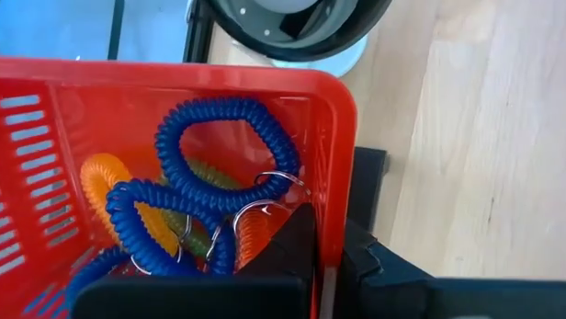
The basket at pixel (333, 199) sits 7.0 centimeters from the camera.
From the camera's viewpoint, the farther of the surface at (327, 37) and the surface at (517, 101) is the surface at (517, 101).
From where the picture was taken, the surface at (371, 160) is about 27.5 centimeters away.
